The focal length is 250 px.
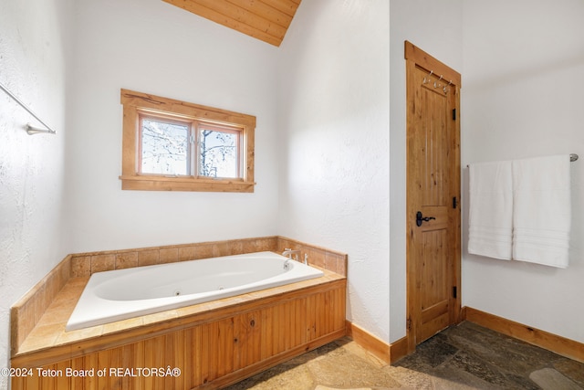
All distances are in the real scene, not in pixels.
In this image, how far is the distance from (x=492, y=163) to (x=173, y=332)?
101 inches

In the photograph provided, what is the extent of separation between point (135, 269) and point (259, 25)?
272cm

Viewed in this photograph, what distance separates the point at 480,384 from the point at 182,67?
3291 mm

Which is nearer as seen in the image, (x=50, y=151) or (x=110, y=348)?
(x=110, y=348)

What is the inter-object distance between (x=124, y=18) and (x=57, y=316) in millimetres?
2320

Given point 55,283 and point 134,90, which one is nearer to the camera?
point 55,283

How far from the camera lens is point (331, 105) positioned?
2.18 meters

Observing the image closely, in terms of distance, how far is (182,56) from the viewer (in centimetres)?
240

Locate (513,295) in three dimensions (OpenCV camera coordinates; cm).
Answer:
(176, 80, 199)

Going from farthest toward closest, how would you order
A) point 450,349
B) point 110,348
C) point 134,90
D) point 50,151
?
1. point 134,90
2. point 450,349
3. point 50,151
4. point 110,348

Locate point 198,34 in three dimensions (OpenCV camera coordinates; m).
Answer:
(-0.93, -1.59, 2.48)

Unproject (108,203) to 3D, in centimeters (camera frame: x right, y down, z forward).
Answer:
(-153, 7, 208)

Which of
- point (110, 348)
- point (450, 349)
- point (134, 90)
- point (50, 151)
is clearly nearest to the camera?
point (110, 348)

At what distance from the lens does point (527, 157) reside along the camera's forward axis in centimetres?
190

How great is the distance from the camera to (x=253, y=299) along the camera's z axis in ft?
5.17

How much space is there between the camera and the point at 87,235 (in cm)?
201

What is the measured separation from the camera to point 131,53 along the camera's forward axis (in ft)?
7.13

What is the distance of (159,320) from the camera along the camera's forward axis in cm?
131

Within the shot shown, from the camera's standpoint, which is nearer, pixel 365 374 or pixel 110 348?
pixel 110 348

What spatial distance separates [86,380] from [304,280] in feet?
4.26

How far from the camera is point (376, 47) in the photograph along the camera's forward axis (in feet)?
5.79

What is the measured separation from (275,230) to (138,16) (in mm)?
2426

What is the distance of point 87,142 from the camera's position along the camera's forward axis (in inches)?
78.7
